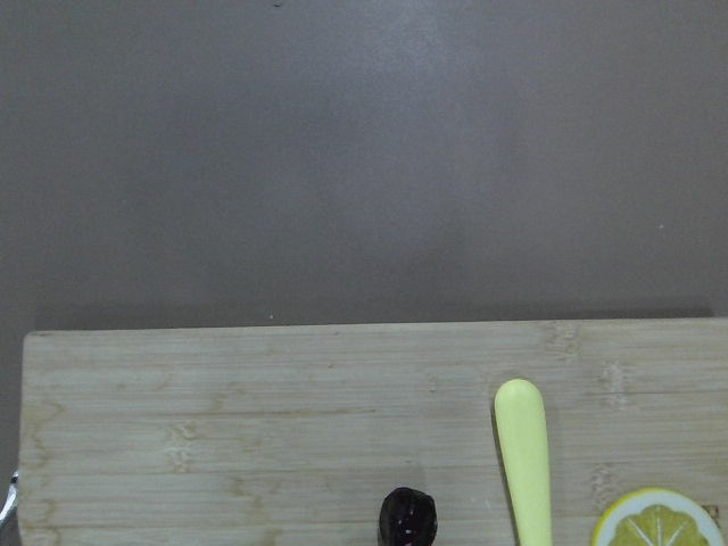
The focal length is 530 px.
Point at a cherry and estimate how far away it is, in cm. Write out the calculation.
Location: (407, 519)
Edge pixels: (379, 516), (436, 516)
Apparent size = 436 − 379 = 57 px
True size ≈ 2.4 cm
Depth = focal length × true size / apparent size = 530 × 2.4 / 57 = 22.3 cm
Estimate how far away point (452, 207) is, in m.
0.27
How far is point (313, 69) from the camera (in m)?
0.28
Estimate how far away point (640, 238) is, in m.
0.27
